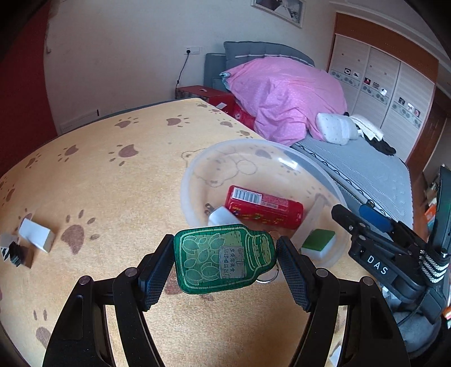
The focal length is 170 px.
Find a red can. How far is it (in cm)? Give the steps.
Pixel: (265, 207)
Endpoints: (260, 223), (268, 194)
Size in the image = sqrt((268 - 260)**2 + (223 - 194)**2) = 30 px
True size ~ 3.3 cm
Depth = focal length * true size / size in the image = 170 * 3.3 / 30 = 18.7 cm
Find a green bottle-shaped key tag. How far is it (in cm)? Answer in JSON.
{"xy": [222, 258], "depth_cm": 9.6}
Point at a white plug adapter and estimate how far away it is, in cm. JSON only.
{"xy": [221, 217], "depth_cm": 17.1}
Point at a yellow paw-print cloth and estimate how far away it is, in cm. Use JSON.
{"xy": [113, 183], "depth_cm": 22.0}
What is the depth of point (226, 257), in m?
0.097
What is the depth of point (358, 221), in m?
0.132
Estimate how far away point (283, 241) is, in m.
0.101
